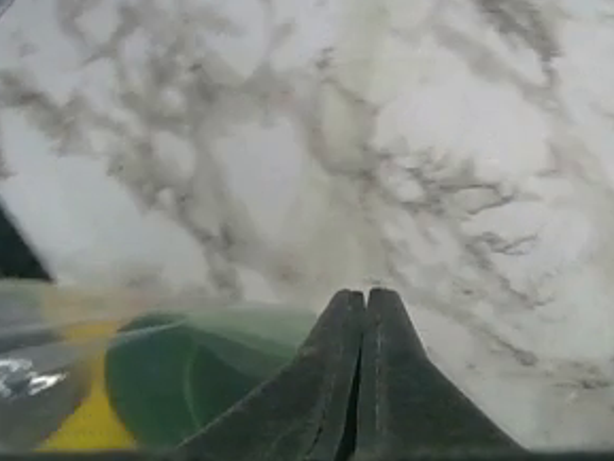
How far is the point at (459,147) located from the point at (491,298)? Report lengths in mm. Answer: 82
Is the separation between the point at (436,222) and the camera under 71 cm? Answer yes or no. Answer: yes
